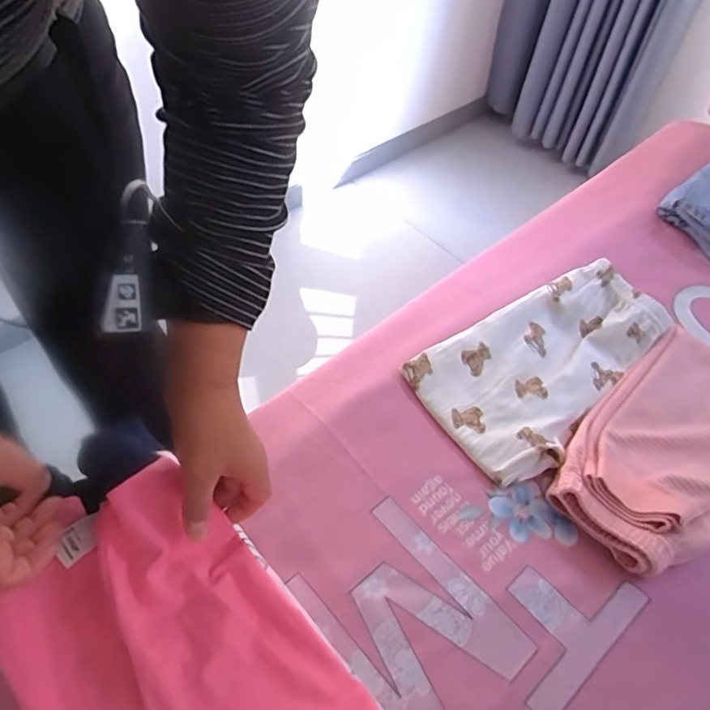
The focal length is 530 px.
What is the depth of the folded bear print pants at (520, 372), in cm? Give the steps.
Edge pixels: (449, 437), (655, 300)
True size ≈ 24.2 cm
Size in the image = √((655 − 449)² + (437 − 300)²) = 247 px
Distance from the camera = focal length × true size / size in the image = 530 × 24.2 / 247 = 51.9 cm
